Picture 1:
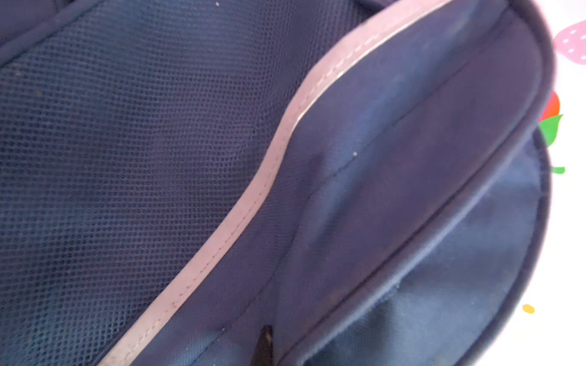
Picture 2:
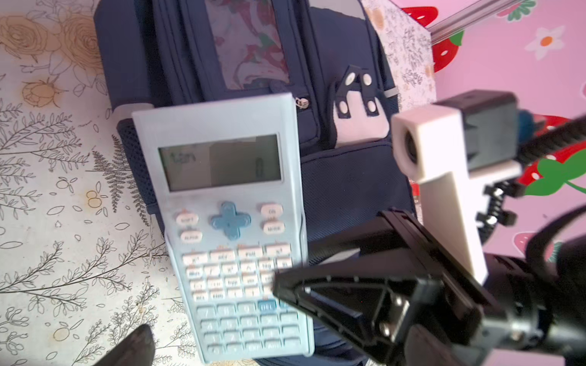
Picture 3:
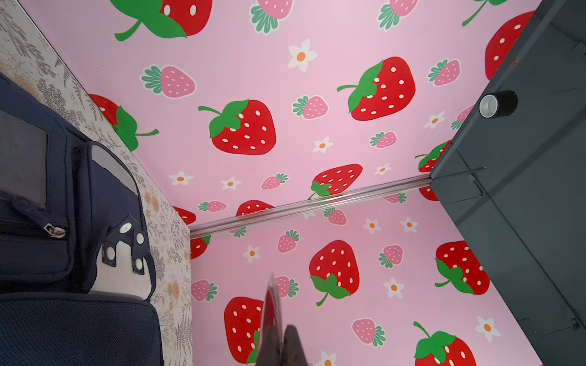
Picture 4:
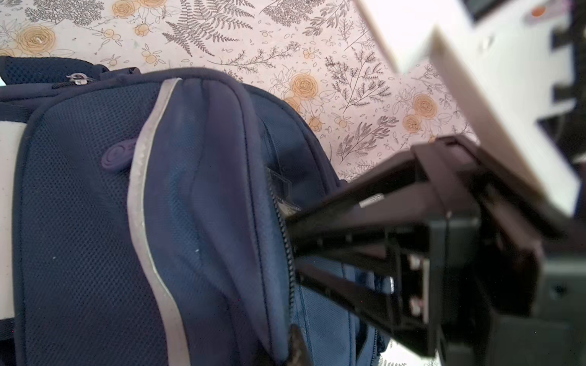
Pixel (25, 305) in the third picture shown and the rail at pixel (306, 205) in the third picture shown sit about 85.2 cm from each other.
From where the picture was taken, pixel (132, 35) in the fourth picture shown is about 32.7 cm away.
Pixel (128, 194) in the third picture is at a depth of 37.1 cm.
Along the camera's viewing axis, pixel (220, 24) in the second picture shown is 22.7 cm out.
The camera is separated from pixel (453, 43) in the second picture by 72.0 cm.
